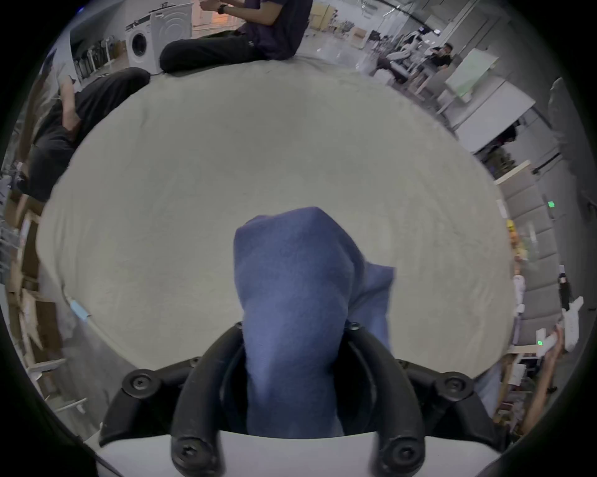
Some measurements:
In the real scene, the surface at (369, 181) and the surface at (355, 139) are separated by 0.107m, point to point.
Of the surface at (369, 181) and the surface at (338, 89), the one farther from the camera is the surface at (338, 89).
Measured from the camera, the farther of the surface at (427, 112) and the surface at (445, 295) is the surface at (427, 112).
